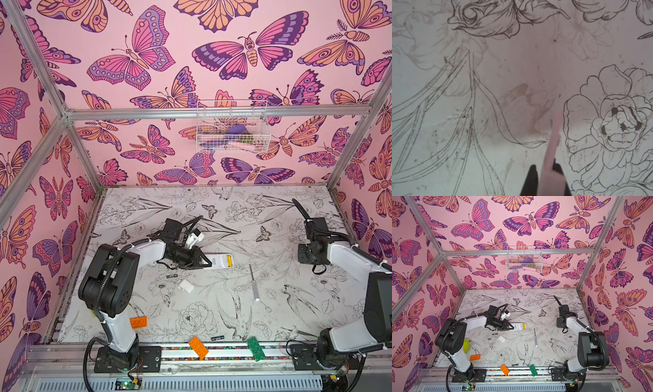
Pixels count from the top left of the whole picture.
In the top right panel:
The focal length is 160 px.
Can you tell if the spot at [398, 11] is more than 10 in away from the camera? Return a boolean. False
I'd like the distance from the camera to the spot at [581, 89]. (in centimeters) About 13.4 cm from the camera.
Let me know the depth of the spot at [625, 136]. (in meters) Close to 0.142 m.
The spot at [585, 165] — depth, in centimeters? That's 14.4 cm.
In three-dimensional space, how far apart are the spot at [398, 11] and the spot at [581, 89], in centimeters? approx 14.9 cm
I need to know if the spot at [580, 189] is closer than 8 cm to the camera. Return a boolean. False
